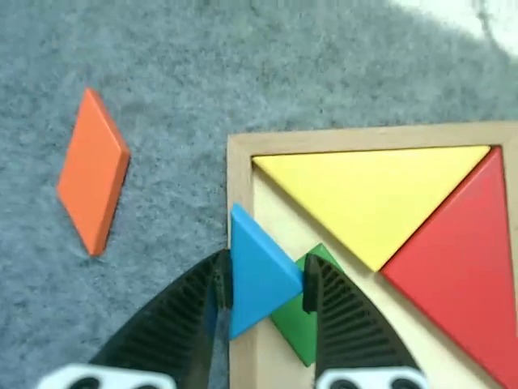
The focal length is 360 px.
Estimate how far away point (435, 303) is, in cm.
14.1
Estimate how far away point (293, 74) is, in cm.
16.6
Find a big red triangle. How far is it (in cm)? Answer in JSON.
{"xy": [465, 259], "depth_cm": 14.1}
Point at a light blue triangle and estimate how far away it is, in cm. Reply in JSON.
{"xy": [256, 264], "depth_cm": 12.2}
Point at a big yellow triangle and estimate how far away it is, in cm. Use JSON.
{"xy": [368, 194], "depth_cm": 14.7}
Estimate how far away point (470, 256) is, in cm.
14.1
